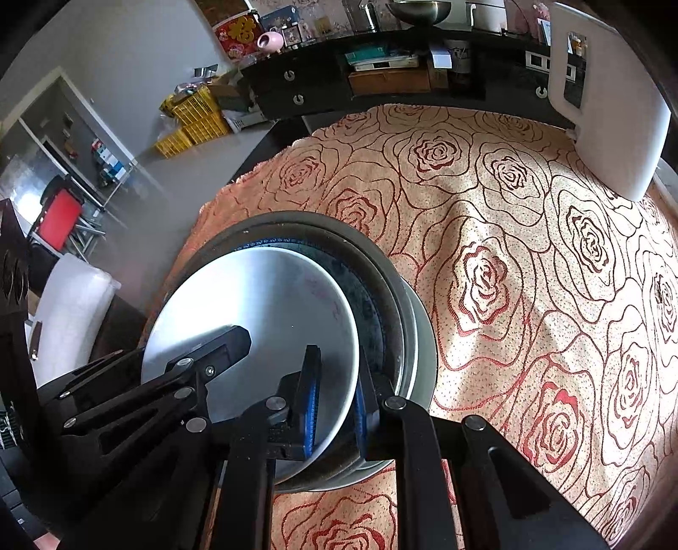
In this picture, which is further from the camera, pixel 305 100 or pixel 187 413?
pixel 305 100

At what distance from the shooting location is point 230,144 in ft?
4.62

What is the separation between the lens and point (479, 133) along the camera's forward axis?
0.26 metres

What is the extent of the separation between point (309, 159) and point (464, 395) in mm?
321

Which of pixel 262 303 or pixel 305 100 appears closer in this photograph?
pixel 262 303

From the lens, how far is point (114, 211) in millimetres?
1972

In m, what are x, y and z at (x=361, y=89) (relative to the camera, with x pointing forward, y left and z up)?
(0.916, -0.134, 0.887)

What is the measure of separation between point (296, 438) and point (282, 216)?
0.13 m

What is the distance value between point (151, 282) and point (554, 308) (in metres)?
1.41

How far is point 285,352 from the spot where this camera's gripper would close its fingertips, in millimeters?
26

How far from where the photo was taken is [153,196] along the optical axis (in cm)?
158.1

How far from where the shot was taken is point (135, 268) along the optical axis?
3.974 feet

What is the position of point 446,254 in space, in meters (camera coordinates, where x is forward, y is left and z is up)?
(0.198, -0.094, 0.026)

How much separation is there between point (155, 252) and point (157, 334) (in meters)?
1.38

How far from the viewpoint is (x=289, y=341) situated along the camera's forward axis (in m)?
0.13

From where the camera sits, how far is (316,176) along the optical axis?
0.30m

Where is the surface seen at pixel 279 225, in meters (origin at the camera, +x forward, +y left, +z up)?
(0.156, 0.032, 0.038)

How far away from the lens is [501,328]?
0.526 feet

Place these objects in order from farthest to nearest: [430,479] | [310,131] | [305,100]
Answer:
[305,100] > [310,131] > [430,479]

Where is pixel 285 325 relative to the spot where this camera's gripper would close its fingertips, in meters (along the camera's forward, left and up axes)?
(0.005, 0.025, 0.016)

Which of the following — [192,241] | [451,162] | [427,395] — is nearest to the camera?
[427,395]

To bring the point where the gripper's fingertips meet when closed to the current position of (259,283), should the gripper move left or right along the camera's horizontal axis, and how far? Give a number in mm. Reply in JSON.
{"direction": "left", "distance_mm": 40}

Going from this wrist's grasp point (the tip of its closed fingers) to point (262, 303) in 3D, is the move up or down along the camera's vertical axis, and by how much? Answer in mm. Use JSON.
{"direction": "up", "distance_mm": 27}

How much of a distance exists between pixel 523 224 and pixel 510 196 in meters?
0.04

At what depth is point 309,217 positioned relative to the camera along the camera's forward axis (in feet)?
0.50

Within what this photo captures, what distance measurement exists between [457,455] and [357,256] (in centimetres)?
10.4
